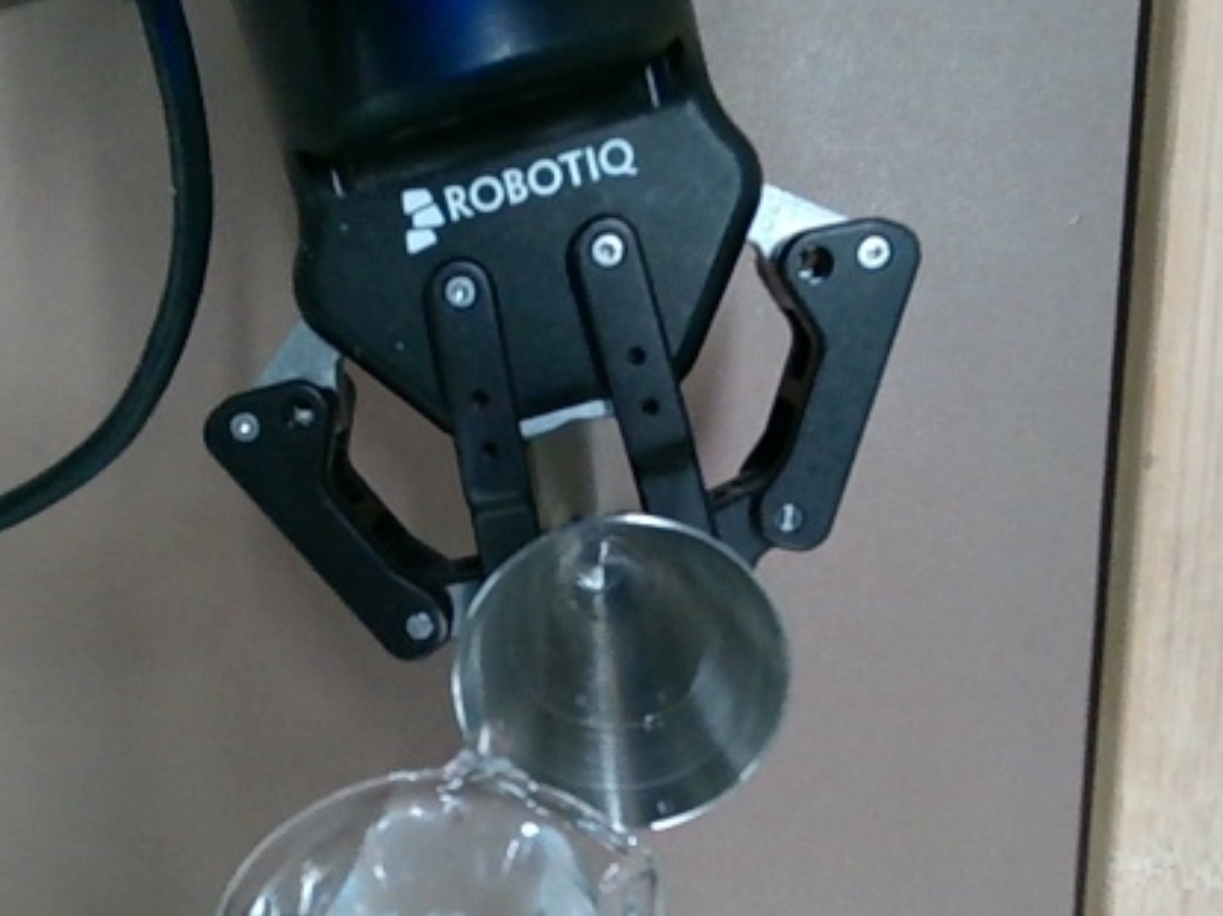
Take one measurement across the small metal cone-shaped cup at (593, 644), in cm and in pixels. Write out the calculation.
Actual span ≈ 4.7 cm
Endpoints: (481, 587), (772, 735)
Span in the image = sqrt((772 - 481)^2 + (735 - 587)^2) = 326 px
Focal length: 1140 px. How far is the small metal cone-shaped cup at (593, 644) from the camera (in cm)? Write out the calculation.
Depth = focal length * actual span / span in the image = 1140 * 4.7 / 326 = 16.4 cm
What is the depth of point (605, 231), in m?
0.17
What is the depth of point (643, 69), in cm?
15.9
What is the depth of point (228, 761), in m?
0.33
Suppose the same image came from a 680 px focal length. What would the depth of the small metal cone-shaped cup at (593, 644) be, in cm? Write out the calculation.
Depth = focal length * actual span / span in the image = 680 * 4.7 / 326 = 9.8 cm
